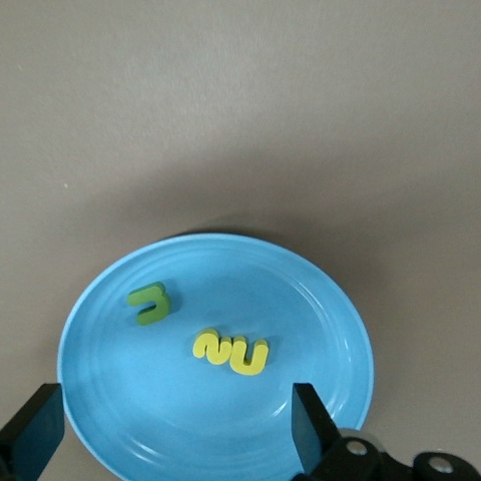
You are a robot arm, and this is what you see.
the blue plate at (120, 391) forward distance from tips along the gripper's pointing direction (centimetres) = 10
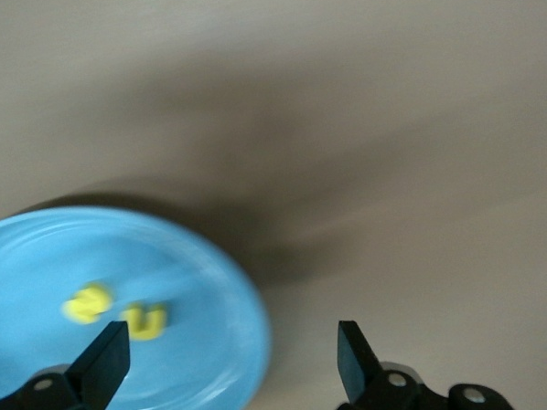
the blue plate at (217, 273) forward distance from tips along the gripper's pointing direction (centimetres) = 4
